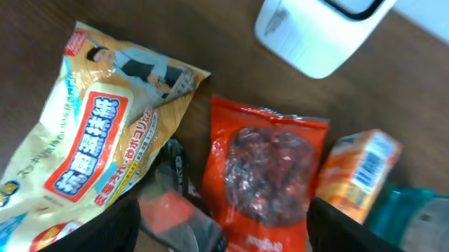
Q1. The small dark packet at [195, 238], left or right of the fingertips, and how much? [centimeters]
A1. 1.8 centimetres to the left

Q2. Would you say the snack bag at [257, 192] is less than 4 centimetres from the gripper's fingertips? (yes/no)
A2. no

Q3. How much further along its pointing direction must the tool tip go to reach the level of the yellow packet at [365, 152]? [centimeters]
A3. 7.7 centimetres

